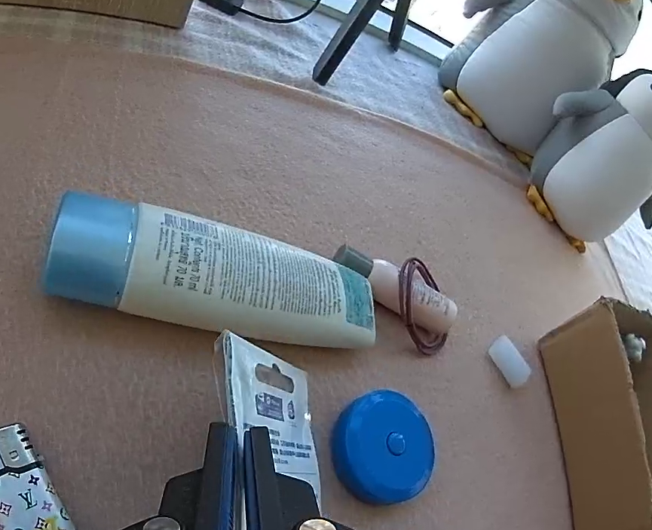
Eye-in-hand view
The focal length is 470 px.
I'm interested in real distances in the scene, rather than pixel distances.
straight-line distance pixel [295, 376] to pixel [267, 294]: 0.033 m
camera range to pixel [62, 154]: 0.191 m
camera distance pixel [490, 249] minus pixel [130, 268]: 0.194 m
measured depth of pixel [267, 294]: 0.176 m
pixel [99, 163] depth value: 0.199 m
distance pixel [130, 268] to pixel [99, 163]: 0.082 m
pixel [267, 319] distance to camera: 0.176 m
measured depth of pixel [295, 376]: 0.165 m
